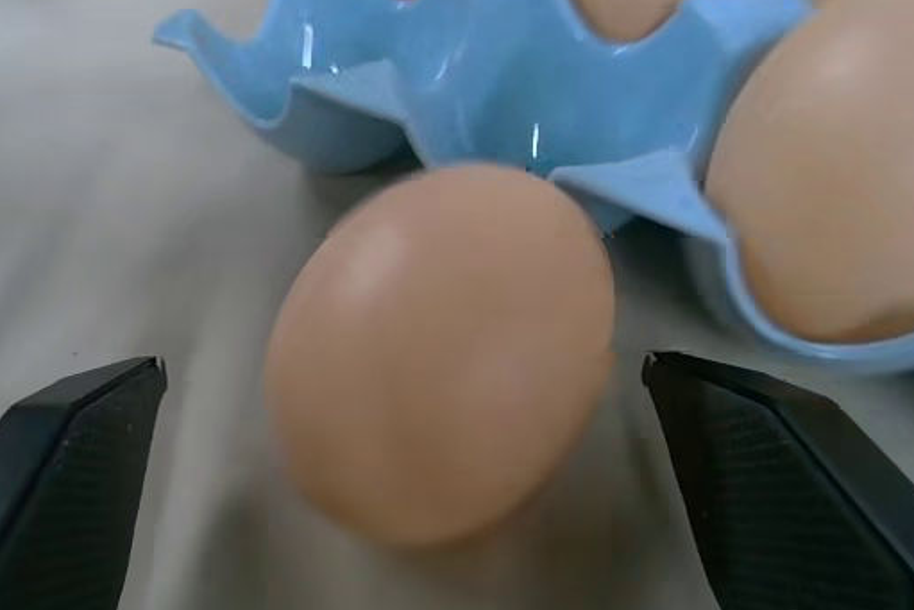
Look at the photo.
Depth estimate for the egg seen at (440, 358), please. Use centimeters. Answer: Measured from the camera, the egg seen at (440, 358) is 7.6 centimeters away.
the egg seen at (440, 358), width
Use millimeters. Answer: Side to side, the width of the egg seen at (440, 358) is about 40 millimeters.
